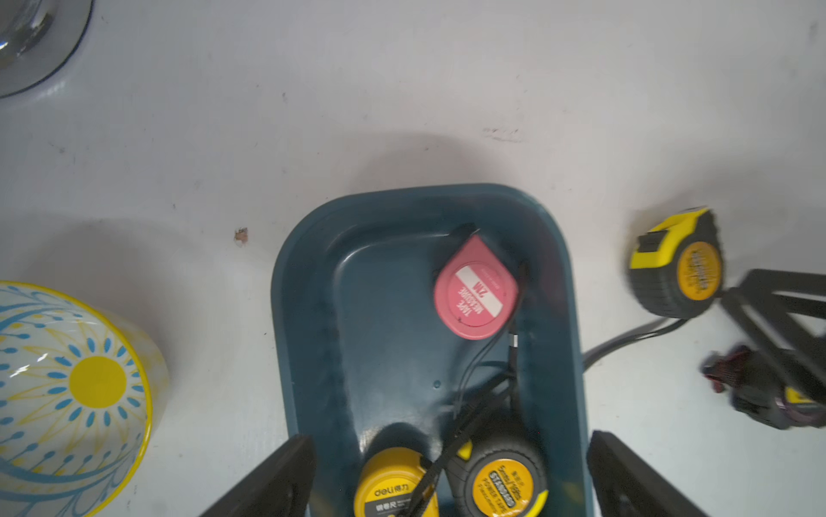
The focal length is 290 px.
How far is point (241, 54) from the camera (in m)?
0.210
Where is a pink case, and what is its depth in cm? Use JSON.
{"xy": [474, 293], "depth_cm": 20.4}
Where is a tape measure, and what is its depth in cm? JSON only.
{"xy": [675, 273], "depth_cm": 21.6}
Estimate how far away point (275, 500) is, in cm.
7.5
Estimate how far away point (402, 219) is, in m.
0.197
